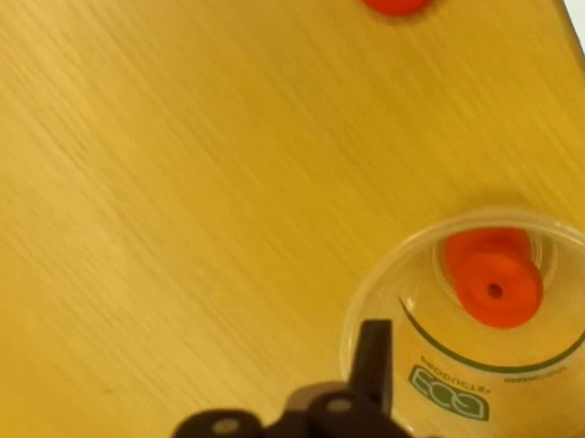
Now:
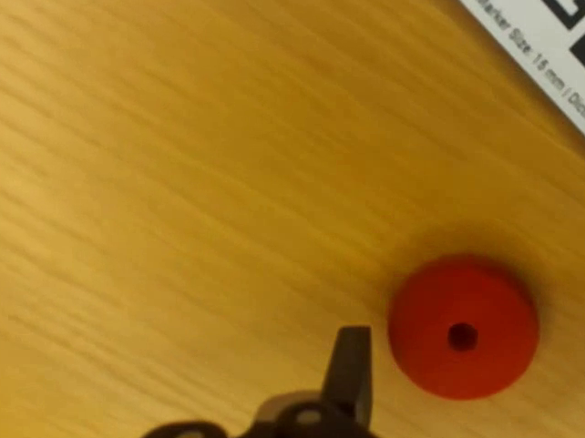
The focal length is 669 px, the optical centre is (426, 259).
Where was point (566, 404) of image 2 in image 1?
[444, 53]
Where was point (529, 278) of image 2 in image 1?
out of view
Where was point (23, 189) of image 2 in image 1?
out of view
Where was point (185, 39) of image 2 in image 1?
out of view
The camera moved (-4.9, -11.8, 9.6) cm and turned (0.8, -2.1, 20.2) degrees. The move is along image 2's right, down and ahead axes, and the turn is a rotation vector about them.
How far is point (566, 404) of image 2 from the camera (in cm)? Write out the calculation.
Match in image 1: (444, 53)
Lens distortion: small
Corrected for the turn = (444, 53) rotated by (-0.8, 2.1, -20.2) degrees = (398, 65)
Parallax in y = 65 - 404 = -339 px
Pixels from centre = 65 - 259 = -194 px
Depth = (focal length · move down - pixels from centre · move ahead) / parallax = (669 · (-11.8) - (-194) · 9.6) / (-339) = (-7894.2 - (-1862.4)) / (-339) = -6031.8 / (-339) = 17.8 cm
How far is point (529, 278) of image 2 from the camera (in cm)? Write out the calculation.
Match in image 1: out of view, so can't triangulate
Depth by eye ≈ 16.6 cm
